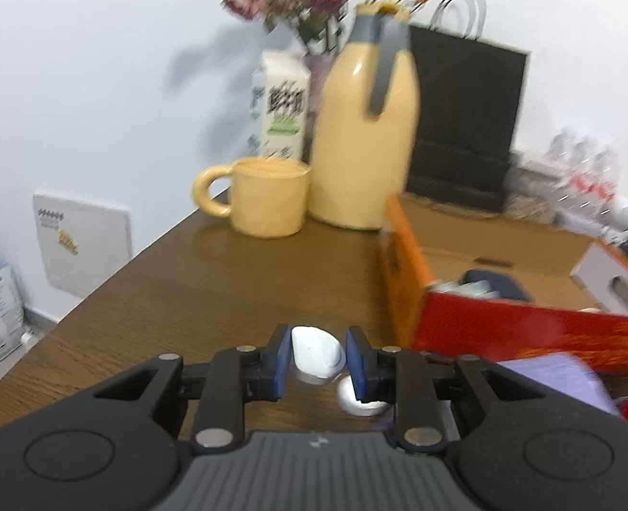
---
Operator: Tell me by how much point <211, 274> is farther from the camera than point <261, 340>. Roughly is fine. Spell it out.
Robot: Seventy-four millimetres
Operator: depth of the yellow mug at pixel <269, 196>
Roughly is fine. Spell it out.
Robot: Three hundred ninety-nine millimetres
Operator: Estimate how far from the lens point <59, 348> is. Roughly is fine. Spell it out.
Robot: Two hundred four millimetres
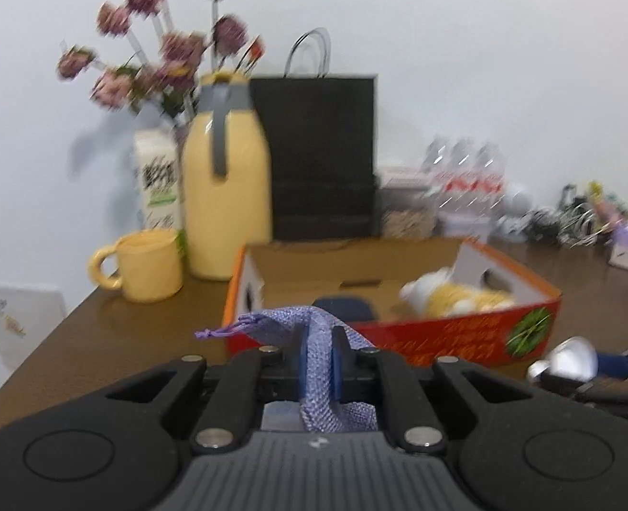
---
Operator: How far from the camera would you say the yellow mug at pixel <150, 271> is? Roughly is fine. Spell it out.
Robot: Four hundred forty-six millimetres
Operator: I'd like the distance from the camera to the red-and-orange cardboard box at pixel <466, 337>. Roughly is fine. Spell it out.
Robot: Two hundred ninety-one millimetres
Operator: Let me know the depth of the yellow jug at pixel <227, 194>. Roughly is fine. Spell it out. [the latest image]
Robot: Four hundred ninety-three millimetres
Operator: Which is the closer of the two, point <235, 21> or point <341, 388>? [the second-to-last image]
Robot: Point <341, 388>
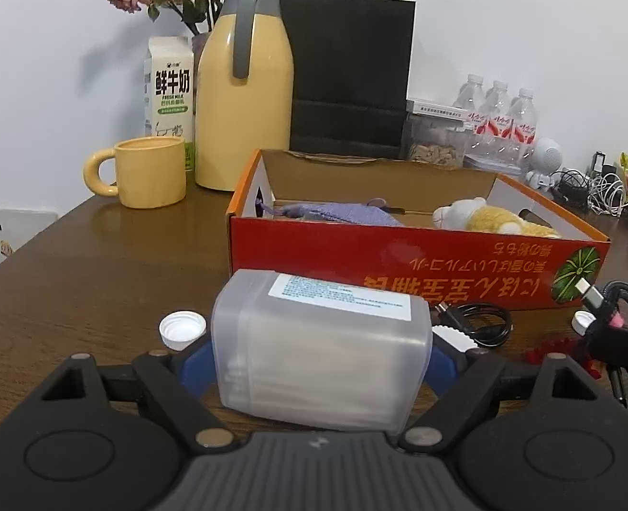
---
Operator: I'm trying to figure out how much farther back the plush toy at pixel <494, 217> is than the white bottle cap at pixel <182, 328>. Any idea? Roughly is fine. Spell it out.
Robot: Sixty millimetres
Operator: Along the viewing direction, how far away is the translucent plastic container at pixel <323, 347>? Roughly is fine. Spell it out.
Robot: One hundred nineteen millimetres
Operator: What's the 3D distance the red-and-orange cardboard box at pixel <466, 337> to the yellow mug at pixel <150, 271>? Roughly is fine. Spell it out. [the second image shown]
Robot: Three hundred ninety-one millimetres
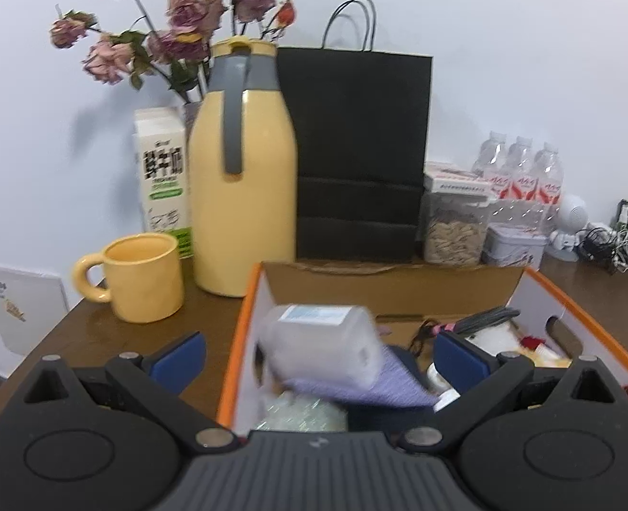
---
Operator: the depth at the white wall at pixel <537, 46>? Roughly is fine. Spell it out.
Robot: Five hundred nine millimetres
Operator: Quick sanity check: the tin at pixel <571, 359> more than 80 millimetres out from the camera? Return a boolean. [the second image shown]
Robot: True
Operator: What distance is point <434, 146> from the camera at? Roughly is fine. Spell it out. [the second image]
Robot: Seven hundred sixteen millimetres
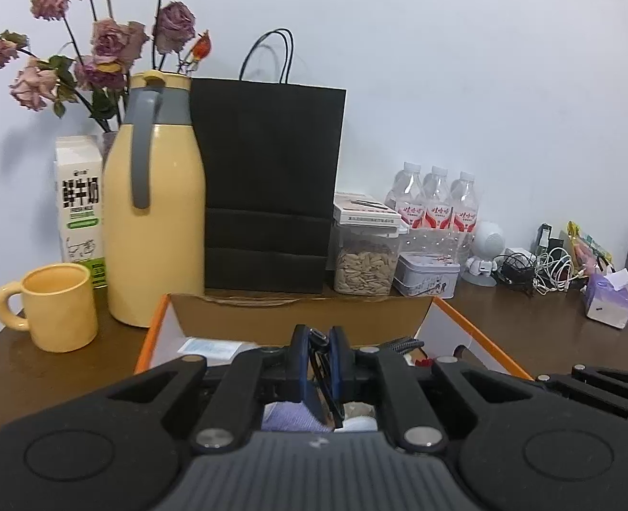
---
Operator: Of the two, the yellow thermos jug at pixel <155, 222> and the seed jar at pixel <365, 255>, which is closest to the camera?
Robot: The yellow thermos jug
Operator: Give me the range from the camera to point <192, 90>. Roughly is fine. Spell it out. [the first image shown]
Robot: Six hundred eighty-five millimetres
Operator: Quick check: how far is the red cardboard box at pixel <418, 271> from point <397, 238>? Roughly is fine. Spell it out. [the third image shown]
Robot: Thirty millimetres
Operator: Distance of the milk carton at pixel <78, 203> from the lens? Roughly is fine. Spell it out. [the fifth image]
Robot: Four hundred thirty-one millimetres
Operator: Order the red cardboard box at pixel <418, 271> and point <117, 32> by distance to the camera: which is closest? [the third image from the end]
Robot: The red cardboard box at pixel <418, 271>
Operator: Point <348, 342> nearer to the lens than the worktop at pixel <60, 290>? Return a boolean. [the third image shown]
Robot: True
